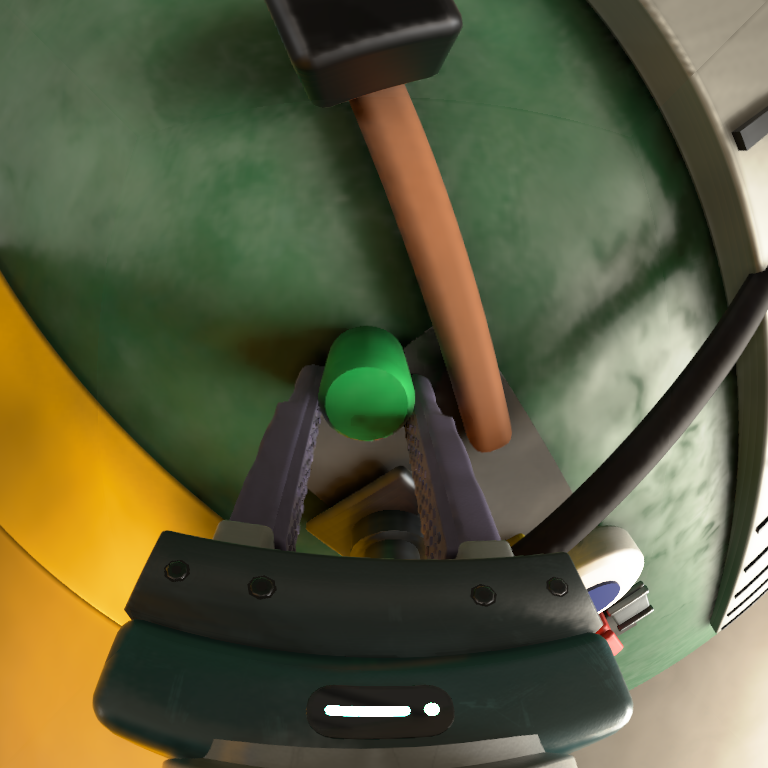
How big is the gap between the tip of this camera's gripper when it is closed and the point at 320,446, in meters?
0.041

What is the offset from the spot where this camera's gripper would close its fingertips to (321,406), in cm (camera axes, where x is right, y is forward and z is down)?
(-1.4, -3.5, 0.7)

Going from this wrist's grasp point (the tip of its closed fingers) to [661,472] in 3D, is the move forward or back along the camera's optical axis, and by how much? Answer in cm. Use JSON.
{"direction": "forward", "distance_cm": 4.8}

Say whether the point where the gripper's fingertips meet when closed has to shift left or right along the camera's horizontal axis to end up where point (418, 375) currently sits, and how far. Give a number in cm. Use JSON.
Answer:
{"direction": "right", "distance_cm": 2.5}

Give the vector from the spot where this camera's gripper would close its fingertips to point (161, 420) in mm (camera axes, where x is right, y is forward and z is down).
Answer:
(-115, 9, 19)

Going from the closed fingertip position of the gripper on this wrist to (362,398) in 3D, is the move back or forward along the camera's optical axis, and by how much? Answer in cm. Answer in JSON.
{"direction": "back", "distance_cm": 3.8}

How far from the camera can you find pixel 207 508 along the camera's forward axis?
19.5 centimetres

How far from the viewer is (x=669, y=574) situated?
0.294 m

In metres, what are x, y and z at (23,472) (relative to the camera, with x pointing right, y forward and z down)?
(-0.159, 0.101, 0.039)

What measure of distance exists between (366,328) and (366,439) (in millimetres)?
49

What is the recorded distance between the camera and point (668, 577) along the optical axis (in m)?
0.298

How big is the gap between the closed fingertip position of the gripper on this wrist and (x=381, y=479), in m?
0.049

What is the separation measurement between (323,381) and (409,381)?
31 mm

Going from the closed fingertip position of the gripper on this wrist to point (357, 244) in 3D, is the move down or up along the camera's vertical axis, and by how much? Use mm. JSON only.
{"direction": "up", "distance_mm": 60}

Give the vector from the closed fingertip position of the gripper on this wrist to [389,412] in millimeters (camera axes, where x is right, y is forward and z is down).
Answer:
(11, -35, 9)

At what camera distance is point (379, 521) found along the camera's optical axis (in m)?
0.178

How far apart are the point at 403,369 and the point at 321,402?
0.032 metres

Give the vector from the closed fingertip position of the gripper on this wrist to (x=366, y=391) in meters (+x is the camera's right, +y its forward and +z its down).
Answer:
(0.003, -0.039, 0.001)

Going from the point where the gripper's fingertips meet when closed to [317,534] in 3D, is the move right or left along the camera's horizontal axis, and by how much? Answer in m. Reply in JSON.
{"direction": "left", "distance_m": 0.028}

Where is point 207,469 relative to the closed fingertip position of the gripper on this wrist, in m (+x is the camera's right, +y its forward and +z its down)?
(-0.094, 0.024, 0.049)
